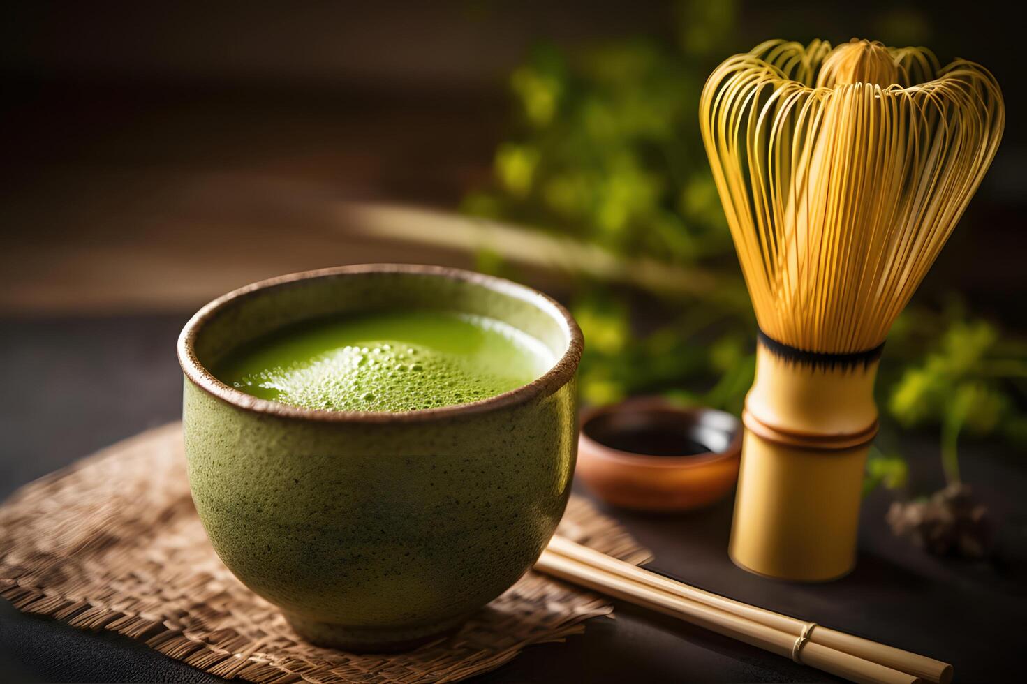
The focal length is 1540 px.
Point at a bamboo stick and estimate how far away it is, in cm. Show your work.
Pixel: (765, 615)
Opposite edges: (549, 544), (950, 677)
Apparent size = sqrt((950 - 549)^2 + (677 - 544)^2) = 422 px
True size ≈ 9.3 cm
Depth = focal length * true size / apparent size = 1540 * 9.3 / 422 = 33.9 cm
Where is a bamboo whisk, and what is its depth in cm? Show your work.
Pixel: (835, 250)
Opposite edges: (782, 574), (863, 40)
Apparent size = sqrt((863 - 782)^2 + (574 - 40)^2) = 540 px
True size ≈ 12.3 cm
Depth = focal length * true size / apparent size = 1540 * 12.3 / 540 = 35.1 cm
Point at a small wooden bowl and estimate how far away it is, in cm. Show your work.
Pixel: (662, 466)
Opposite edges: (579, 450), (739, 458)
Apparent size = sqrt((739 - 579)^2 + (458 - 450)^2) = 160 px
True size ≈ 4.1 cm
Depth = focal length * true size / apparent size = 1540 * 4.1 / 160 = 39.5 cm
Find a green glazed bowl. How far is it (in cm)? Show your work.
Pixel: (378, 472)
Opposite edges: (187, 456), (572, 472)
Apparent size = sqrt((572 - 187)^2 + (472 - 456)^2) = 385 px
True size ≈ 7.9 cm
Depth = focal length * true size / apparent size = 1540 * 7.9 / 385 = 31.6 cm
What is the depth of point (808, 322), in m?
0.35
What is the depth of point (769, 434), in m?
0.36
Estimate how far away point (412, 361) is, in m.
0.34
